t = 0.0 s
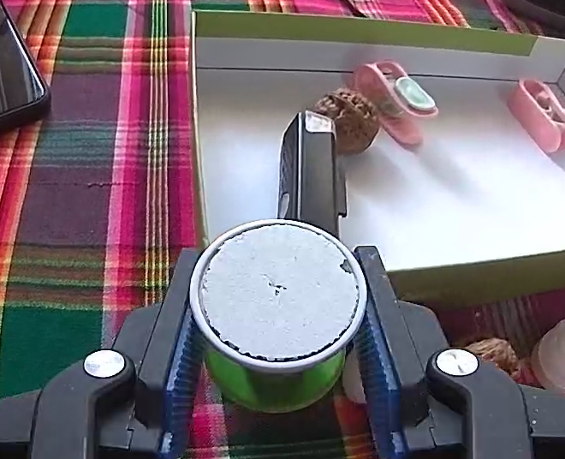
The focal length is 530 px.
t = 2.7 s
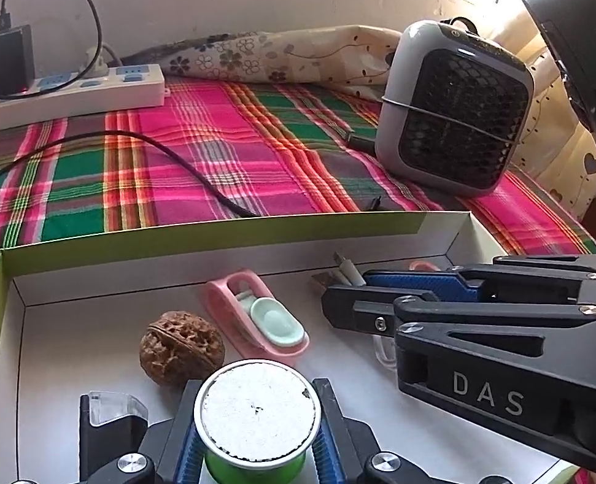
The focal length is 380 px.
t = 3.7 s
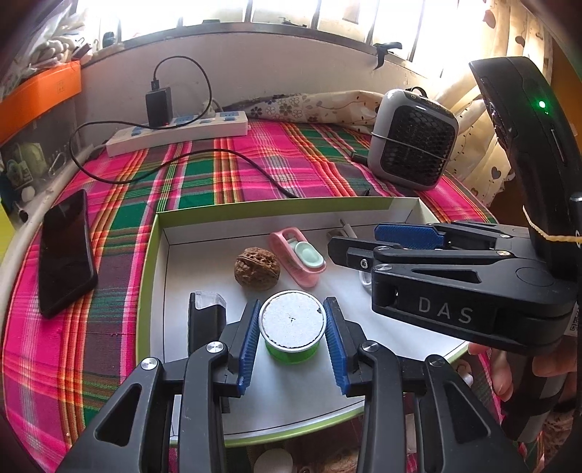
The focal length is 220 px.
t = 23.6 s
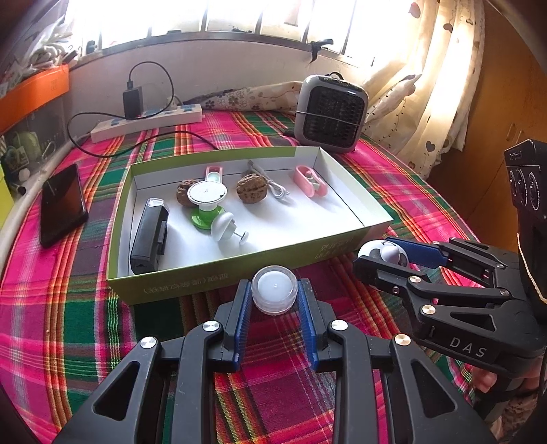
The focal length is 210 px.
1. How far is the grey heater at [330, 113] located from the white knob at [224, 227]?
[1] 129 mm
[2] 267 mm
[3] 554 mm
2
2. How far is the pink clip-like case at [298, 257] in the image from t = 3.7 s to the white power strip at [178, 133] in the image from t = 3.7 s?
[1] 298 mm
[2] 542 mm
1
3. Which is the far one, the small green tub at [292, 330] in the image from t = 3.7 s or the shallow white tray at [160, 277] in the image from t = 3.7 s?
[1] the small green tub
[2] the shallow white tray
2
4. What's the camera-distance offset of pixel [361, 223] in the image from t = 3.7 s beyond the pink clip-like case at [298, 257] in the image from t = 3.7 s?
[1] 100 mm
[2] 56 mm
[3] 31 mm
2
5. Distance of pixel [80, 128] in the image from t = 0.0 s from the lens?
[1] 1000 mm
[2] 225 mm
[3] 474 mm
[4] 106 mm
2
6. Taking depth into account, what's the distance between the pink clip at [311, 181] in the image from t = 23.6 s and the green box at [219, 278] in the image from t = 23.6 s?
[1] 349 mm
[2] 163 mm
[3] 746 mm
2
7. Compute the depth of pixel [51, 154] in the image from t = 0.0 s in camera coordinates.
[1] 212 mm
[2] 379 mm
1
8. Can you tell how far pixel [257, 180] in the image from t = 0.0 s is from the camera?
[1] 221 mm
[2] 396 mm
1
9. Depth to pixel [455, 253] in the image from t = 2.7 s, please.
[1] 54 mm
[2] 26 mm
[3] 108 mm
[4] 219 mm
4
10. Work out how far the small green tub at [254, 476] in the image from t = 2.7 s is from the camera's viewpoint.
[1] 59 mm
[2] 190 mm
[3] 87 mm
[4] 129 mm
3
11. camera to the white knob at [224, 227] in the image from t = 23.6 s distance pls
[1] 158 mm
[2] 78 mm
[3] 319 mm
1
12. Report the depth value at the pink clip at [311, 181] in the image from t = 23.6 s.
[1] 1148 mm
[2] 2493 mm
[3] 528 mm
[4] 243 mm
4
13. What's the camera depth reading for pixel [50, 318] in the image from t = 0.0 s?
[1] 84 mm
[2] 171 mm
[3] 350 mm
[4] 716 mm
2
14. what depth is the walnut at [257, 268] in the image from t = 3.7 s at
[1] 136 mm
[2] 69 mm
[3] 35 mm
1
